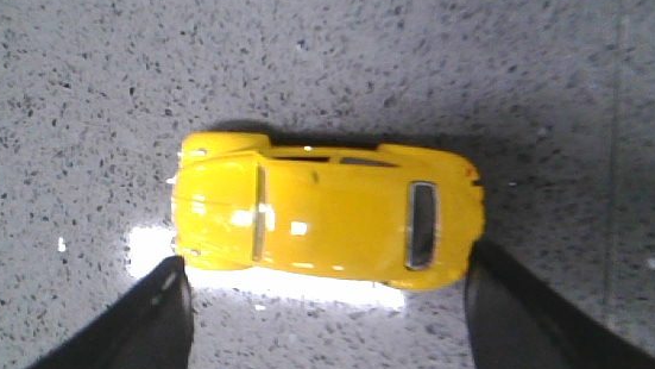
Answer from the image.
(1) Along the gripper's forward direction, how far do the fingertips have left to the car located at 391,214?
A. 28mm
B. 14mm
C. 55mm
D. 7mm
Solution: C
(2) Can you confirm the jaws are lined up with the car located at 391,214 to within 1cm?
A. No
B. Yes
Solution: A
